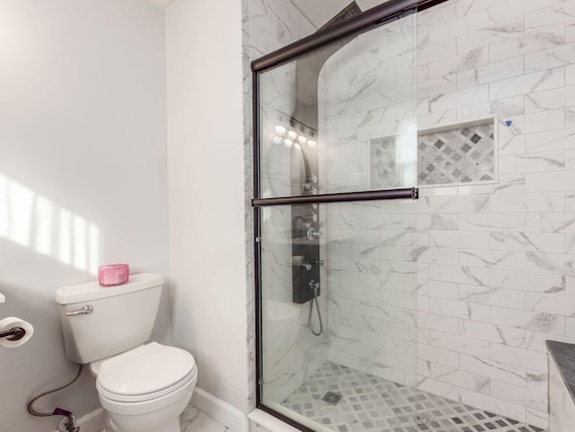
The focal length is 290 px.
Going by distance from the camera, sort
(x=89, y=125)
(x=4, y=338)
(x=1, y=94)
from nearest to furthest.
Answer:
(x=4, y=338)
(x=1, y=94)
(x=89, y=125)

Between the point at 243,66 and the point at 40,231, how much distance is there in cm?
129

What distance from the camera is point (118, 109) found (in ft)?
5.59

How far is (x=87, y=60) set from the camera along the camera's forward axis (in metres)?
1.59

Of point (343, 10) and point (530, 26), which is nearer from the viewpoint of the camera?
point (530, 26)

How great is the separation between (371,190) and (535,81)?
120cm

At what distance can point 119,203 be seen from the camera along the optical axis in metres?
1.71

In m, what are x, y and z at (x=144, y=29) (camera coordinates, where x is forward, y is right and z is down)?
(1.81, -0.89, -1.15)

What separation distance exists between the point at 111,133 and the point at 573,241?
101 inches

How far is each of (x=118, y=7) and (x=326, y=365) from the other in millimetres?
2333

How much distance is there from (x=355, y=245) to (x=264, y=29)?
133 cm

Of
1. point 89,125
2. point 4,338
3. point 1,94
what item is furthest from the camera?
point 89,125

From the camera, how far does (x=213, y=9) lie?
163 centimetres

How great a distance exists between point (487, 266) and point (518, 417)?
834 mm

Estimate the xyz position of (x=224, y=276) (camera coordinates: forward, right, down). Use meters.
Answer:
(1.63, -0.35, 0.34)

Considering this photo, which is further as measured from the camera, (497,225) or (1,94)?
(497,225)

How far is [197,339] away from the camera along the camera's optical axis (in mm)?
1773

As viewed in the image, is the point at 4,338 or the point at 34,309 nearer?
the point at 4,338

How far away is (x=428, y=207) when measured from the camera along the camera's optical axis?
1814 millimetres

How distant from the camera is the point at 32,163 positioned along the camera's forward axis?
1.41 m

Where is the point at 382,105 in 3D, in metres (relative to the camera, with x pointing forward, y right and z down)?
(1.16, 0.39, -0.45)

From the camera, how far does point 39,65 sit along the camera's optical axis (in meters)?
1.44

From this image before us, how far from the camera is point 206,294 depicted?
5.65 feet
